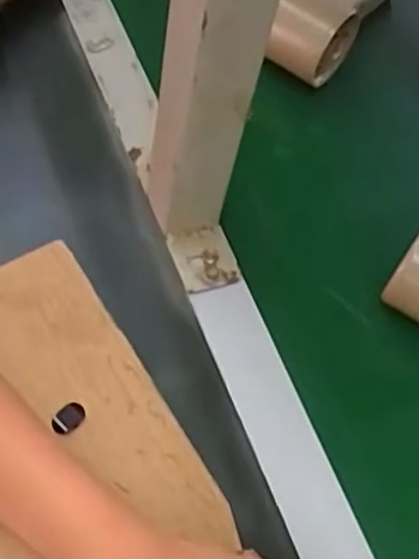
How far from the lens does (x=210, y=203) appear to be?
1.458ft

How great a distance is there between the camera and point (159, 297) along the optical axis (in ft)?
1.435

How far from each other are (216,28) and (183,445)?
0.704 ft

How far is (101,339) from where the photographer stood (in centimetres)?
41.4

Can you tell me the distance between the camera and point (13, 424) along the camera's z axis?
1.081 feet

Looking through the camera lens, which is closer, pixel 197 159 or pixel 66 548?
pixel 66 548

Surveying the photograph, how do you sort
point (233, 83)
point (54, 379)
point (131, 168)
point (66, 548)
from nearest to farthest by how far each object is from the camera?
point (66, 548), point (233, 83), point (54, 379), point (131, 168)

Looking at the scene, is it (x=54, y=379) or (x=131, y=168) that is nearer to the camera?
(x=54, y=379)

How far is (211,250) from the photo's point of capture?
46.2 centimetres

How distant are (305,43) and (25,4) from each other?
21.6 cm

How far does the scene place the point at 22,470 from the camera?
1.041ft

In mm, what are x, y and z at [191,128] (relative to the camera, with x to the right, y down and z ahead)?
(-10, -78, 375)

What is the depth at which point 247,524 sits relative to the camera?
39.1cm

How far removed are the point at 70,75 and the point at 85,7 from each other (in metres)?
0.085

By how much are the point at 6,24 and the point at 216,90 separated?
26.3 cm

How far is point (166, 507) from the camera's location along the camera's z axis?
14.69 inches

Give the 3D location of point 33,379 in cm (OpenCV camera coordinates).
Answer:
(-10.4, 5.8, 39.9)

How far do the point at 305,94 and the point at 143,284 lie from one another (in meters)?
0.224

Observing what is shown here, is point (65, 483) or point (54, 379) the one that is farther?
point (54, 379)

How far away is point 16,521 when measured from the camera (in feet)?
1.034

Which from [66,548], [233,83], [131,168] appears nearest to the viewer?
[66,548]

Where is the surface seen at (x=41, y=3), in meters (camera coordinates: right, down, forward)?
(-0.132, -0.214, 0.558)

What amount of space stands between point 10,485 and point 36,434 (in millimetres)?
27
